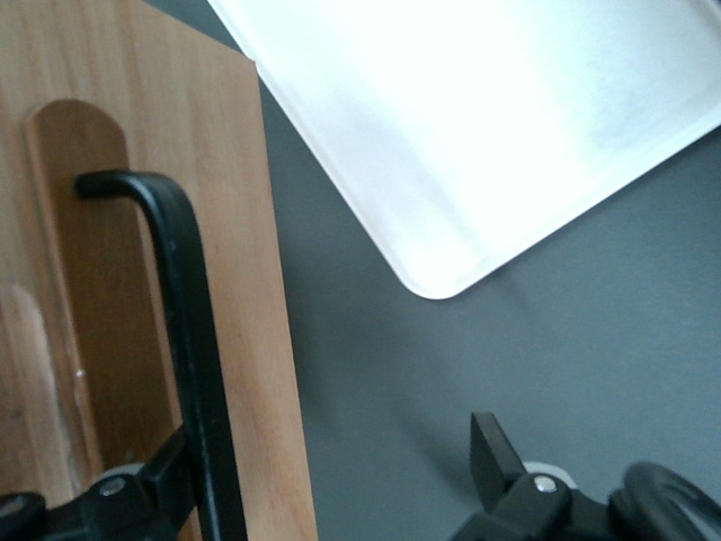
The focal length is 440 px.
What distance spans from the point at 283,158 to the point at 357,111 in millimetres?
83

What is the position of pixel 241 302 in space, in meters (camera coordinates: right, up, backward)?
(-0.056, -0.014, -0.196)

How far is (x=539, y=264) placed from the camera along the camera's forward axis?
33.5 cm

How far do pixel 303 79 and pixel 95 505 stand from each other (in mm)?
359

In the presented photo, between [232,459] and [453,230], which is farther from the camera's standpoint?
[453,230]

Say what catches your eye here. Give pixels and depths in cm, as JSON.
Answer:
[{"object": "handle", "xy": [185, 293], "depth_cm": 11.5}]

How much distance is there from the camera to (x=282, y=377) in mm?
219

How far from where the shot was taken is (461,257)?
35.5cm

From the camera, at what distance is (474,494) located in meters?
0.39

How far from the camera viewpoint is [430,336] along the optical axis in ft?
1.23

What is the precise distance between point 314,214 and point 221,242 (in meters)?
0.21

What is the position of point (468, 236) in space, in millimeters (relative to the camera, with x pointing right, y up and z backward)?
(82, 28, -350)

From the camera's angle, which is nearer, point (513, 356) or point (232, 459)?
point (232, 459)

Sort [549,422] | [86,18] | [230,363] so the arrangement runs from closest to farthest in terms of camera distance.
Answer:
[86,18] → [230,363] → [549,422]

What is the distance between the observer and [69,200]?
0.13 meters

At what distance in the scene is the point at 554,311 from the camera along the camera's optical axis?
1.104ft

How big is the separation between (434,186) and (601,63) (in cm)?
14.2

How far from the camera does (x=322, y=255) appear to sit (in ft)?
1.31
